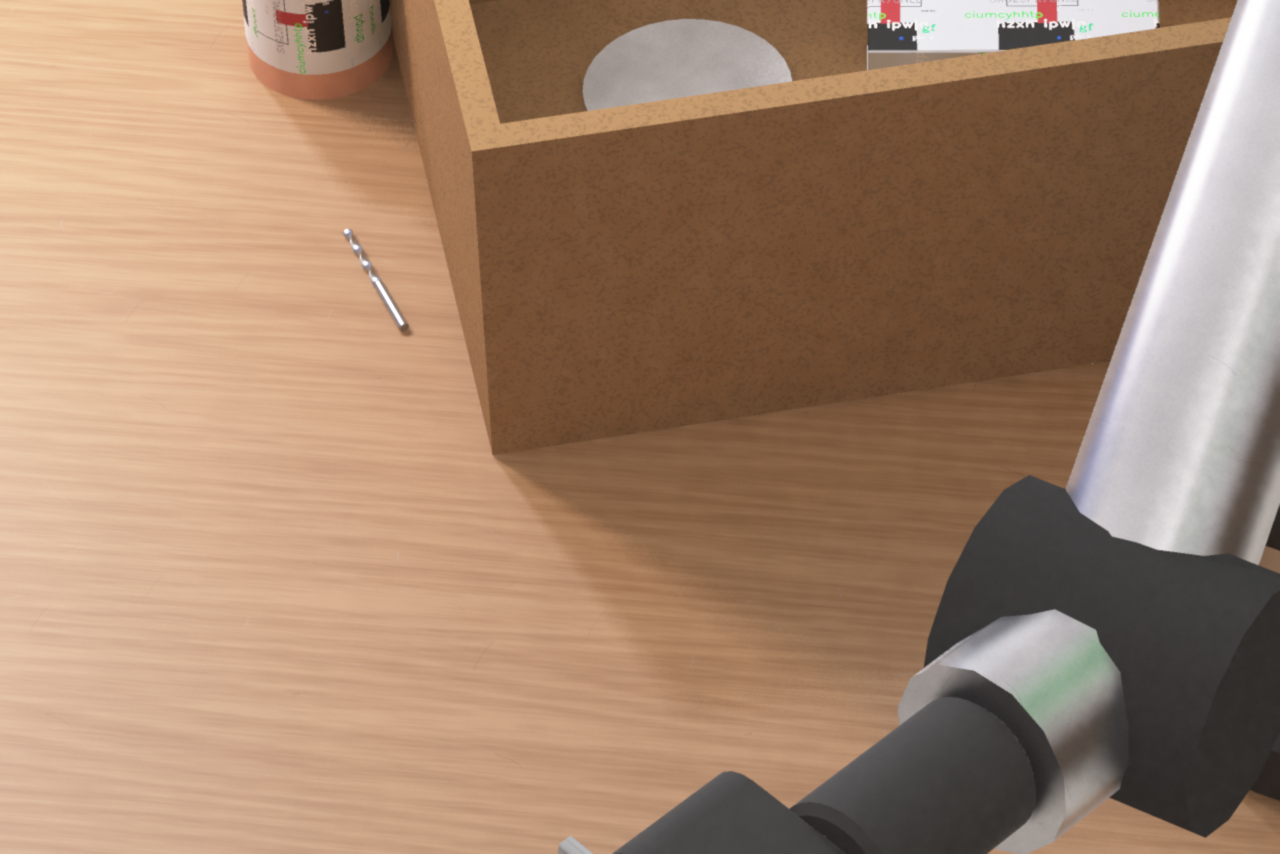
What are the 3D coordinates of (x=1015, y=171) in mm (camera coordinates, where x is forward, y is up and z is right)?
(2192, 104, 153)

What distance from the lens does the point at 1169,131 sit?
2192 mm

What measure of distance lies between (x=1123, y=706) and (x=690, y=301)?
0.56 meters

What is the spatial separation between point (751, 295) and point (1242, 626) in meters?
0.57

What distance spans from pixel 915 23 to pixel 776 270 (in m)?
0.18

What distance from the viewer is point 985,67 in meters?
2.16

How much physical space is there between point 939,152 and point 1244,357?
0.47m

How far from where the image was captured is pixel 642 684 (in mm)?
2155

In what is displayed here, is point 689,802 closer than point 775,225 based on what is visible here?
Yes

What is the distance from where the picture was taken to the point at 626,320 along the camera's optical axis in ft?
7.25

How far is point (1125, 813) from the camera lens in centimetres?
209.8

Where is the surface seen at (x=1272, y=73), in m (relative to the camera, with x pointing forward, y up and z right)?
(1.746, 0.115, 0.205)

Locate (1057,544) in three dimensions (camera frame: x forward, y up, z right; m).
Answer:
(1.705, -0.037, 0.132)

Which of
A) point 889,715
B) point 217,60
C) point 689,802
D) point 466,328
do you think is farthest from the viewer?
point 217,60

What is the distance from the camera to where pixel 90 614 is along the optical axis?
2191mm

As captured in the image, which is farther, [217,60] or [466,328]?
[217,60]

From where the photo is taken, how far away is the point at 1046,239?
222.2cm

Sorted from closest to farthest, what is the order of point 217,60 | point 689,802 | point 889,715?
1. point 689,802
2. point 889,715
3. point 217,60

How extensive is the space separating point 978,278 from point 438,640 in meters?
0.27

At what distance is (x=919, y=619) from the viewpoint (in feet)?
7.14

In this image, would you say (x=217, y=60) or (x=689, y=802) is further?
(x=217, y=60)

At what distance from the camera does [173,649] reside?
2.18 meters

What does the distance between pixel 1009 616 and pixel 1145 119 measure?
529 millimetres
